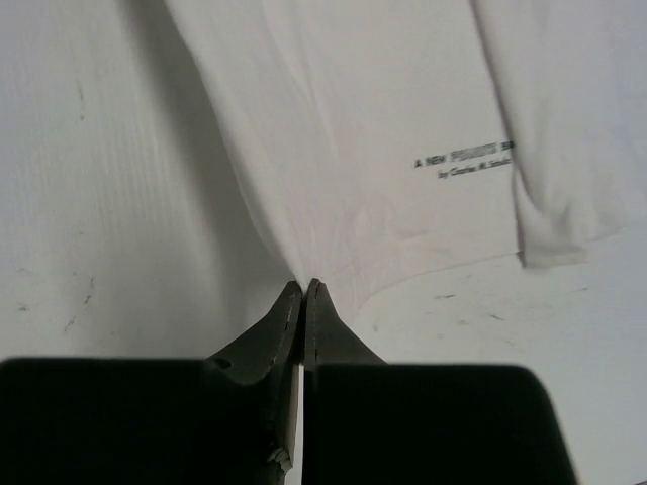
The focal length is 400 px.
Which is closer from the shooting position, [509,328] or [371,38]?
[371,38]

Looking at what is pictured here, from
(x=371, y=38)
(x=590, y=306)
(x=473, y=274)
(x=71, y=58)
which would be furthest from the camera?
(x=590, y=306)

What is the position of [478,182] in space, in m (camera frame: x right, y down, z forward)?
(0.110, -0.047, 0.280)

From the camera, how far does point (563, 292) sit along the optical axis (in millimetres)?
300

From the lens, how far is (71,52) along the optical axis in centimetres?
22.4

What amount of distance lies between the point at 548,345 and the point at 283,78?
272mm

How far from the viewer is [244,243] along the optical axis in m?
0.249

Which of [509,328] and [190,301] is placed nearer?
[190,301]

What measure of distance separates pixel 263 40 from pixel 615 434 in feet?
1.311

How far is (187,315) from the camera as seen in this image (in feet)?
0.802

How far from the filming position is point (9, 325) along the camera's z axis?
224 mm

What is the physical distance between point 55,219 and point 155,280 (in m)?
0.065

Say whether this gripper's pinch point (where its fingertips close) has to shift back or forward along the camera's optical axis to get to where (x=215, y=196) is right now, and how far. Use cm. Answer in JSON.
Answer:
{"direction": "forward", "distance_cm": 9.5}

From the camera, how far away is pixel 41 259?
0.742 feet

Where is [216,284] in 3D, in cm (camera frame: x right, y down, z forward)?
(-6.7, 2.2, 24.7)

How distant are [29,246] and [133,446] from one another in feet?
0.818

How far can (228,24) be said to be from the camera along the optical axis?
237mm

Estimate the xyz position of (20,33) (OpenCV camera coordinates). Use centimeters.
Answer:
(-16.9, -12.0, 21.8)

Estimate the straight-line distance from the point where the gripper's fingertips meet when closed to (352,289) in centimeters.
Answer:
11.5

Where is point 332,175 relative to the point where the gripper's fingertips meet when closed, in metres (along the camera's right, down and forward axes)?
(0.012, -0.064, 0.109)

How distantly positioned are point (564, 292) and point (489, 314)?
0.066 metres

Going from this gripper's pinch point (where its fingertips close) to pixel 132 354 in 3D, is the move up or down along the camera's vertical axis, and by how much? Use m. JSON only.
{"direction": "down", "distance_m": 0.048}

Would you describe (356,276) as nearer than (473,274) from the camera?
Yes

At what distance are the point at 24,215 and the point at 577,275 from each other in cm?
37.7

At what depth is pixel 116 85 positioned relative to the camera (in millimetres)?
229

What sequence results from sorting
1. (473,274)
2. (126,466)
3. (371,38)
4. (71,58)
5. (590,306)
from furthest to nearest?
(590,306) → (473,274) → (371,38) → (71,58) → (126,466)

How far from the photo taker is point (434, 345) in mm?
280
